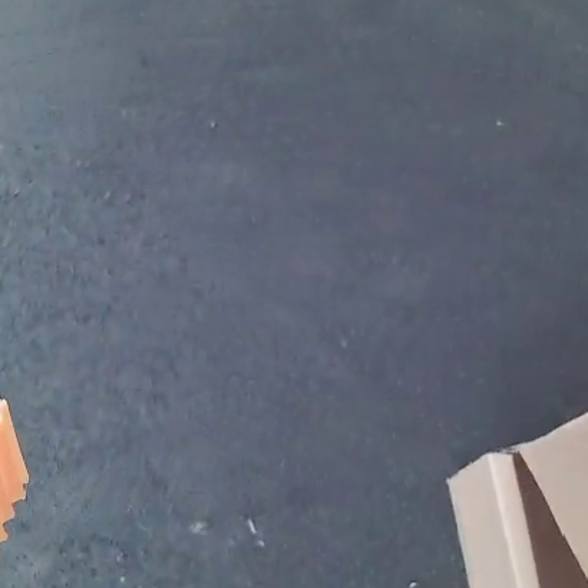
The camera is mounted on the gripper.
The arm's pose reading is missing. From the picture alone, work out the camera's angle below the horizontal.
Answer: Roughly 72 deg.
